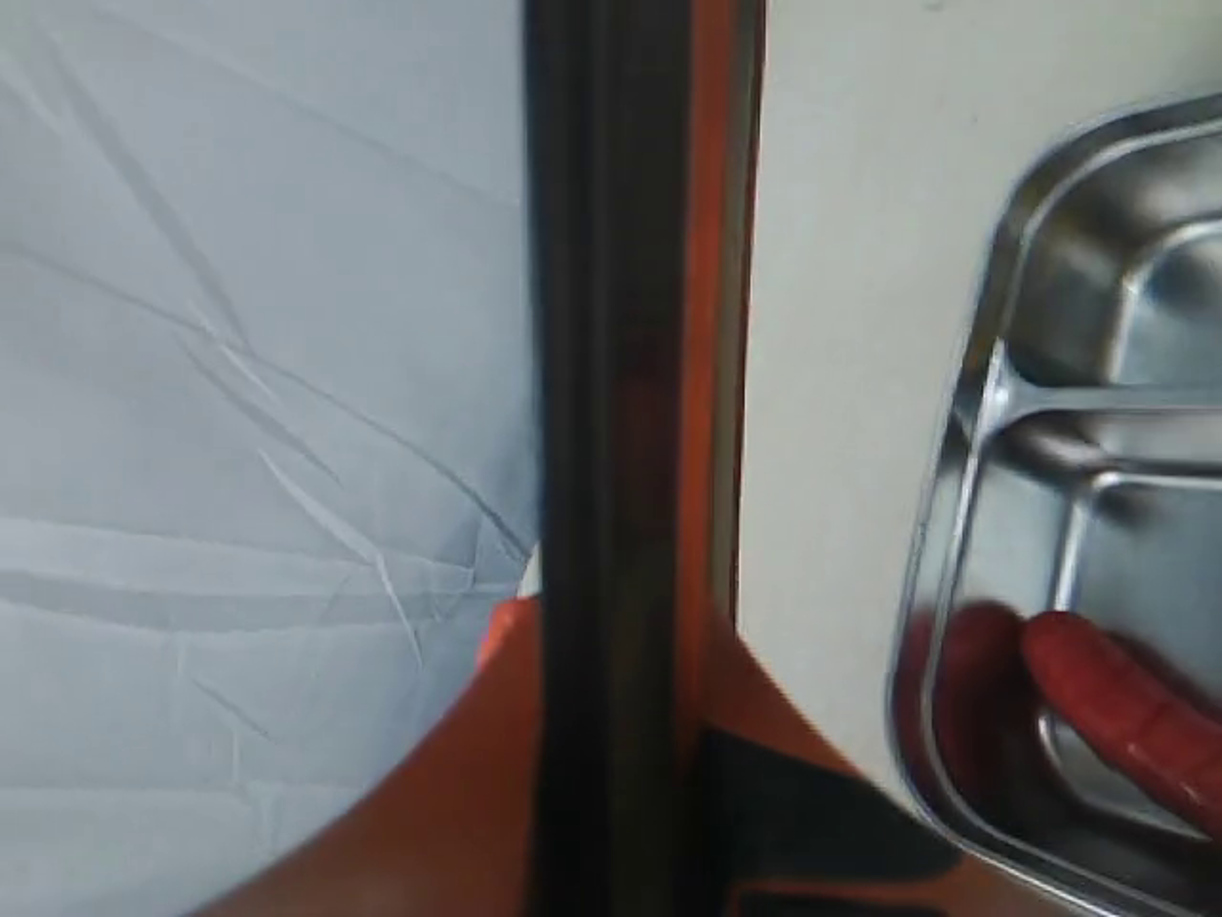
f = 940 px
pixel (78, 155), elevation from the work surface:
30.1cm
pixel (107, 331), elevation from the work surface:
25.8cm
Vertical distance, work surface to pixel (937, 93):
0.0cm
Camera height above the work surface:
29.8cm
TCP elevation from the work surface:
22.4cm
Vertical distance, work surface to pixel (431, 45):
15.6cm
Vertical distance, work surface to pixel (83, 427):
25.1cm
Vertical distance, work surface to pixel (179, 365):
21.9cm
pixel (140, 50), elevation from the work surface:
29.3cm
